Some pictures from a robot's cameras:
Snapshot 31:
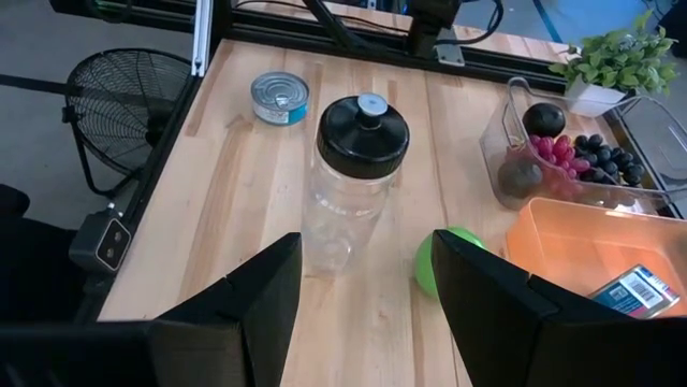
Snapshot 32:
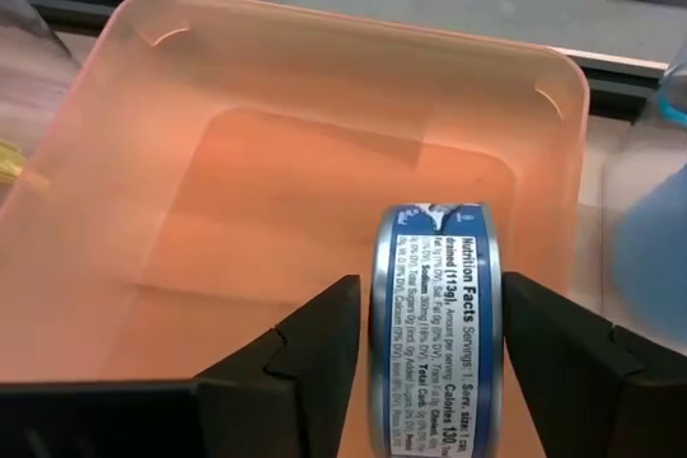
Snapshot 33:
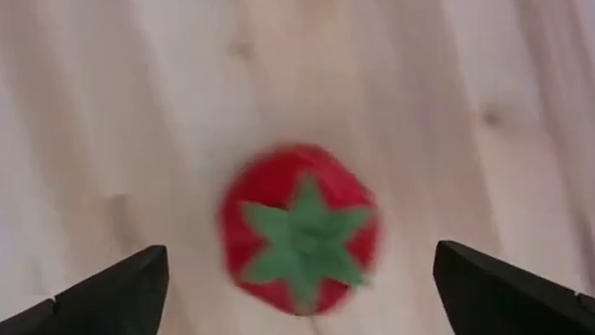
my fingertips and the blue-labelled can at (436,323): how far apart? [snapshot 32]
Approximately 1.0cm.
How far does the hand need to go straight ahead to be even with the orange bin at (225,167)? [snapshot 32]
11.3cm forward.
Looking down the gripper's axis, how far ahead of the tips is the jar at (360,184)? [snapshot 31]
14.6cm or so.
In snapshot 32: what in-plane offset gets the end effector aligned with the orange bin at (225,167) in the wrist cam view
Shift it 10.0cm left and 0.9cm up.
